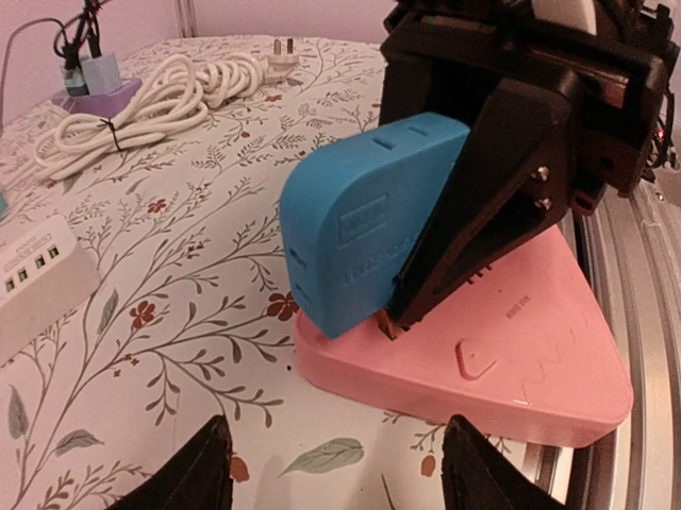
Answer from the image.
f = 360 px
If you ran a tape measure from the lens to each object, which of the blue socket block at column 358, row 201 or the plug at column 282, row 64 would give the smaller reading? The blue socket block.
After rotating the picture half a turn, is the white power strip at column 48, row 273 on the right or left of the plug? Right.
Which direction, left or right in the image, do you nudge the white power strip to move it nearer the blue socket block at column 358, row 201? Right.
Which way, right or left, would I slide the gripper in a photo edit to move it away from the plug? Right.
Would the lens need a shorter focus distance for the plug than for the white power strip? No.
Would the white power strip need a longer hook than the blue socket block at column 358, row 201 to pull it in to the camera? Yes.
